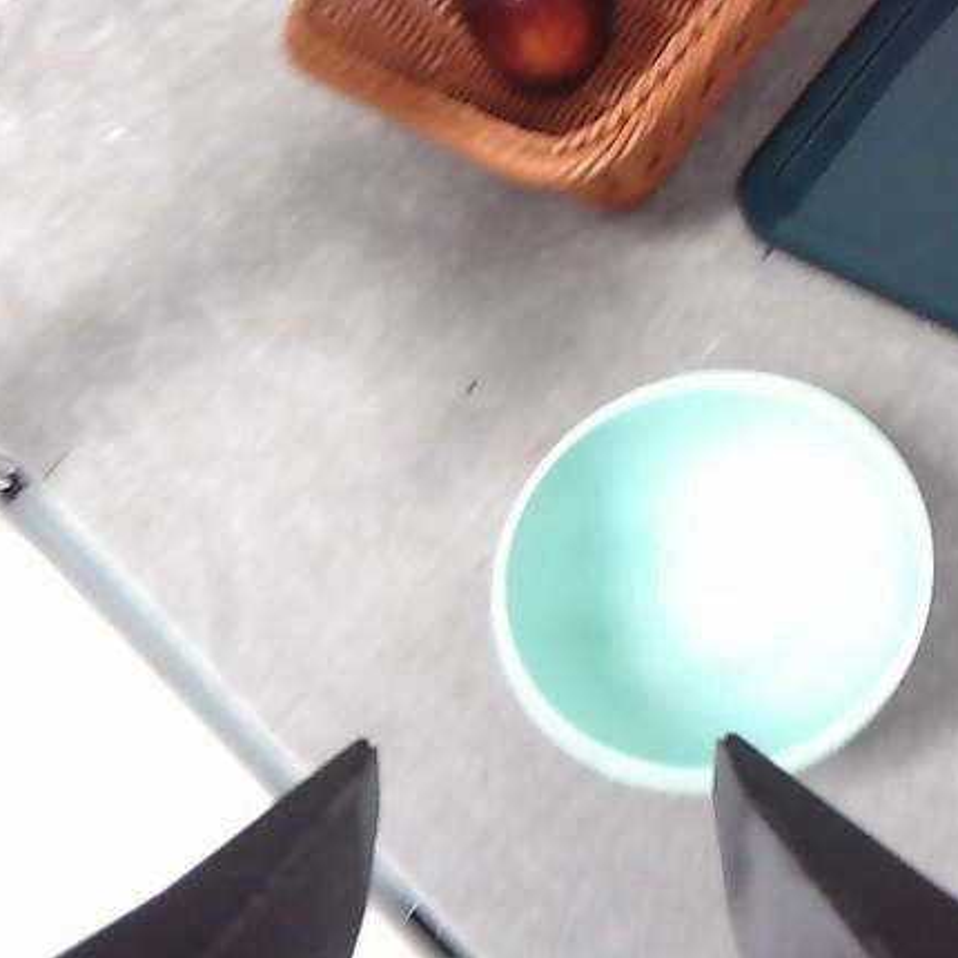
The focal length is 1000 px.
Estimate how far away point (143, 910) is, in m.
0.084
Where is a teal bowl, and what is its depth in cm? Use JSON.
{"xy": [714, 567], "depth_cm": 33.1}
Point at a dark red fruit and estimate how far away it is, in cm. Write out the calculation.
Position in the image: (546, 43)
Edges: (480, 43), (607, 43)
Size in the image = 607 - 480 = 127 px
Actual size ≈ 5.1 cm
Distance = focal length × actual size / size in the image = 1000 × 5.1 / 127 = 40.2 cm
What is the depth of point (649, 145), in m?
0.367
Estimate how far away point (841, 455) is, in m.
0.287
